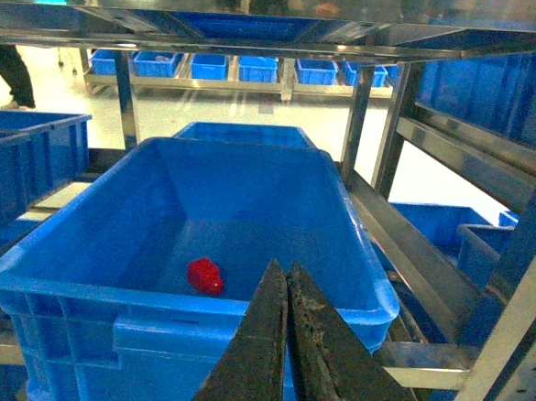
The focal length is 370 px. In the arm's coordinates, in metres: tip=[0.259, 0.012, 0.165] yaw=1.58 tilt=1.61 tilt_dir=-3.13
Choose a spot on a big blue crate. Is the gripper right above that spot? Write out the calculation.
Big blue crate: pixel (113, 325)
Spot straight below the gripper: below the picture
Error right in the picture ≈ -0.104 m
Error up in the picture ≈ 0.113 m
Picture right, in the arm's axes = (cos(yaw), sin(yaw)) = (cos(1.58), sin(1.58)) = (-0.009, 1.000)
Picture up, in the arm's axes = (-sin(yaw), cos(yaw)) = (-1.000, -0.009)
Move = error right × picture right + error up × picture up = -0.104 × (-0.009, 1.000) + 0.113 × (-1.000, -0.009) = (-0.112, -0.105) m
Target = tip + move = (0.259, 0.012) + (-0.112, -0.105) = (0.147, -0.093) m
Distance to move = √((-0.112)² + (-0.105)²) = 0.154 m
Lined up (within 0.02 m)? 0.154 ≥ 0.02, so no
